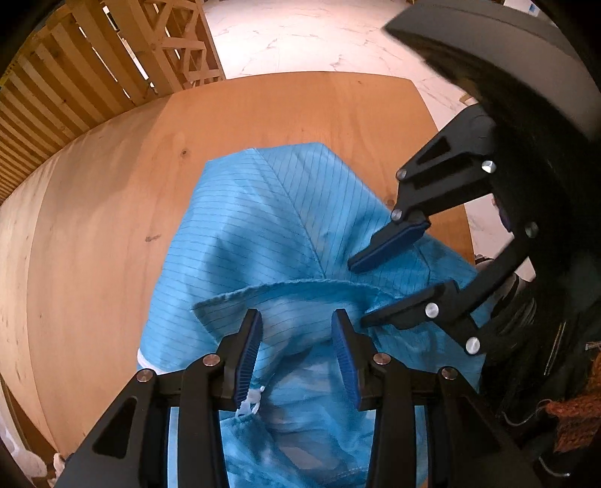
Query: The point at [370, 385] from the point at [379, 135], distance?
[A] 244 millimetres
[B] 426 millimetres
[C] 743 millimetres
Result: [A] 244 millimetres
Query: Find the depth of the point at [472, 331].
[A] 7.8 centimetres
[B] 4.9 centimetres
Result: [A] 7.8 centimetres
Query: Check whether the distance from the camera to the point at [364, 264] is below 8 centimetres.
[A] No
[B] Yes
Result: [A] No
